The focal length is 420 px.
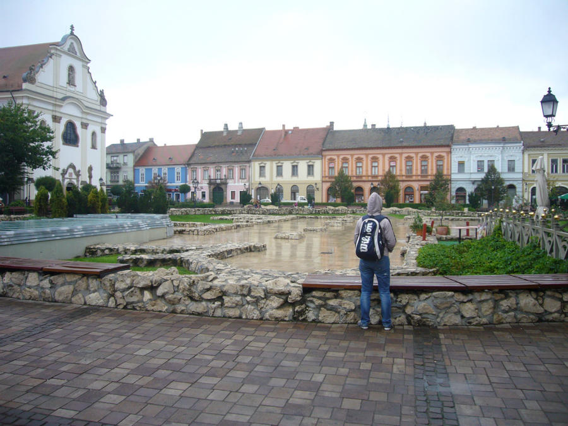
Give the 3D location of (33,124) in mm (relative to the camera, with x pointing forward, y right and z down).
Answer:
(29281, -17494, -6205)

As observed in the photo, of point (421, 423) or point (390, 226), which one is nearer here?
point (421, 423)

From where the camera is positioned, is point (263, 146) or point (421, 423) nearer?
point (421, 423)

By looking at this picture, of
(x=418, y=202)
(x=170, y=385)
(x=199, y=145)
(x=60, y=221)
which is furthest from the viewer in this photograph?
(x=199, y=145)

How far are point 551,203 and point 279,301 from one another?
104ft

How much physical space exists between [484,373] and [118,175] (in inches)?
2907

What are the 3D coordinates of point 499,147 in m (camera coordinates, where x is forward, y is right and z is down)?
(53.53, 27.48, -8.29)

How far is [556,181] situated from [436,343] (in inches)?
2138

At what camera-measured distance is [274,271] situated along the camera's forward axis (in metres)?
8.24

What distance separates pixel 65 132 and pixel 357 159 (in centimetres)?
3664

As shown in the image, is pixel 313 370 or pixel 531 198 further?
pixel 531 198

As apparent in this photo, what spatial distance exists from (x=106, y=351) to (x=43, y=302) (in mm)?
2763

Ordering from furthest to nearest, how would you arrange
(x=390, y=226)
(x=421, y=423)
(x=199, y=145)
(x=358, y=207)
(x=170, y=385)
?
(x=199, y=145), (x=358, y=207), (x=390, y=226), (x=170, y=385), (x=421, y=423)

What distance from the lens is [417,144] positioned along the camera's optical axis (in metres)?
56.3

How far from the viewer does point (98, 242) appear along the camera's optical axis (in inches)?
537

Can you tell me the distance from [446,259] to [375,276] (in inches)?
107

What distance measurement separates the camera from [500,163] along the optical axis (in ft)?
176

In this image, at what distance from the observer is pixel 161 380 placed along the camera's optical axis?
3932 mm

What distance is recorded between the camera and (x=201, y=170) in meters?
66.2

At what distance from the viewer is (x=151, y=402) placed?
11.6ft

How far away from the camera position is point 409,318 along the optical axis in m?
5.42

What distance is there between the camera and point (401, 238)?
18.2 m

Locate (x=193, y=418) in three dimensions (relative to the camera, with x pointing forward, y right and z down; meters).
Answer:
(3.27, -0.71, 1.60)
